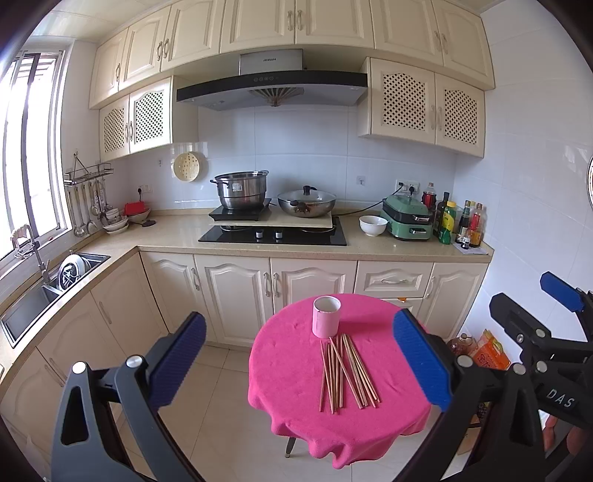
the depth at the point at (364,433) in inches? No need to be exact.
15 in
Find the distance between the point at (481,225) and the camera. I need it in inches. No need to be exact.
40 in
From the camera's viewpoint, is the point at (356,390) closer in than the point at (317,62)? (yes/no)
yes
